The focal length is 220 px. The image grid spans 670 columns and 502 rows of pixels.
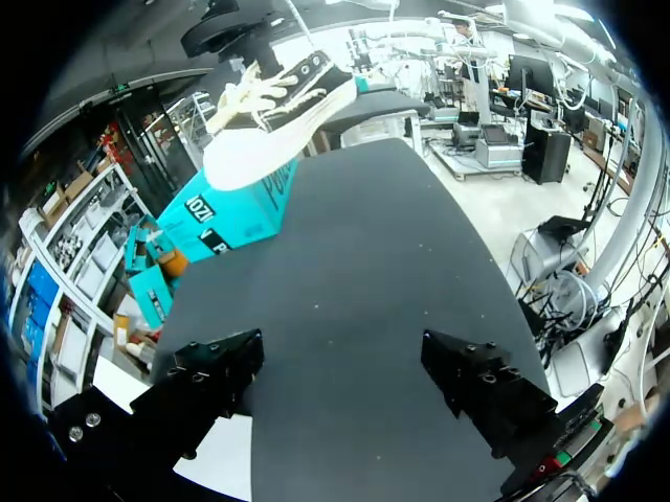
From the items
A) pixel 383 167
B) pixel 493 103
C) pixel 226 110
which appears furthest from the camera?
pixel 493 103

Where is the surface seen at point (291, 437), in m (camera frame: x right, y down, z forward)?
(-0.064, 0.215, 0.196)

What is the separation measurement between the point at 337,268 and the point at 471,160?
203.1cm

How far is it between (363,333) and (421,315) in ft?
0.255

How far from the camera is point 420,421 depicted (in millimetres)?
181

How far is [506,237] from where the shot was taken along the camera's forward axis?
1156mm

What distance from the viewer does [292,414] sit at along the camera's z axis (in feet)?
0.713

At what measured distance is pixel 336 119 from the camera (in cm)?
113.3

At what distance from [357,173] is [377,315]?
0.408m

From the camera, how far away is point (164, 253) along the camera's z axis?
119.0cm

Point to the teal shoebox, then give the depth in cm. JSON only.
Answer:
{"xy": [230, 209], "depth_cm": 39.6}

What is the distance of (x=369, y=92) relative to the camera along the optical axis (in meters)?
1.966

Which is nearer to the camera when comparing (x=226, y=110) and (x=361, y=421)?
(x=226, y=110)

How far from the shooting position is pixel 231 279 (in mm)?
408

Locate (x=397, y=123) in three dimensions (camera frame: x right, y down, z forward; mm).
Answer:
(706, -1835, 2528)

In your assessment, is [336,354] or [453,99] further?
[453,99]

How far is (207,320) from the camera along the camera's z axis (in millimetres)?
351
